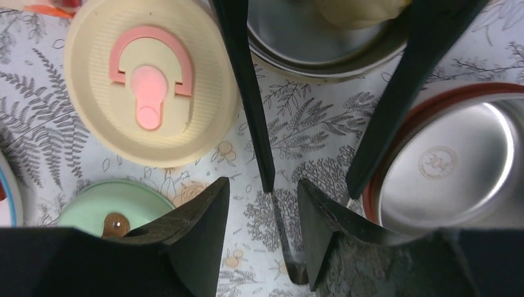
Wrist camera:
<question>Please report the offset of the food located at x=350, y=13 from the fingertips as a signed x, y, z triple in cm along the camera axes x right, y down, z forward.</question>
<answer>4.0, -8.2, -2.6</answer>
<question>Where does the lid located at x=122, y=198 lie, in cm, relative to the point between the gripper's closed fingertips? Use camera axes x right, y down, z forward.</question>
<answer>-10.6, 1.7, 5.2</answer>
